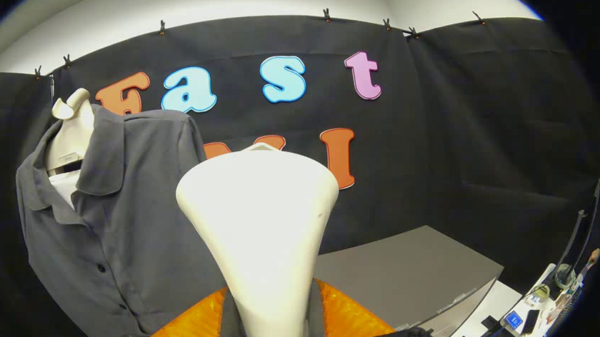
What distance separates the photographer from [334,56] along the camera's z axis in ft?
3.417

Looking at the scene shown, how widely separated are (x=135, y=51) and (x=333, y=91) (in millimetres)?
1001

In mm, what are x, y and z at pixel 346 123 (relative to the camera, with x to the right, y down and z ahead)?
(233, -257, 1120)

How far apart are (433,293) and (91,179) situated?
66.5cm

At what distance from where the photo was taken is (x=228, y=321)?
0.079 metres

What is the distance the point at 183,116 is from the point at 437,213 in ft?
4.847

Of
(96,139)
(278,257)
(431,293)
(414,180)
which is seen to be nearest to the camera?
(278,257)

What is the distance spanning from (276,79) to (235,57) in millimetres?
224

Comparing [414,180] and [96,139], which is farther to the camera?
[414,180]

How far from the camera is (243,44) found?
2.941ft

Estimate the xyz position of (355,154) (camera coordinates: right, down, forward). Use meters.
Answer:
(0.286, -0.084, 1.164)

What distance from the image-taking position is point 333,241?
1.182 metres

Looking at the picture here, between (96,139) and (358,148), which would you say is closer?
(96,139)

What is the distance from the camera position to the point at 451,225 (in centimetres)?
116.0

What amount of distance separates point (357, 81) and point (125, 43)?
3.984 ft

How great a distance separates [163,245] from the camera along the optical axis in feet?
0.971

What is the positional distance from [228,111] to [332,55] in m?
0.621

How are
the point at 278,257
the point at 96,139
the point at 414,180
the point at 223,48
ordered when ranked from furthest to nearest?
the point at 414,180 > the point at 223,48 > the point at 96,139 > the point at 278,257

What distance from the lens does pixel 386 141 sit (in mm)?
1205

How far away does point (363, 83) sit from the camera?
1111 mm

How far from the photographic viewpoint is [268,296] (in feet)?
0.331

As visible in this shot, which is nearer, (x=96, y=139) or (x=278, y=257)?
(x=278, y=257)

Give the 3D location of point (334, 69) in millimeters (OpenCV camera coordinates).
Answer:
(187, -573, 1054)
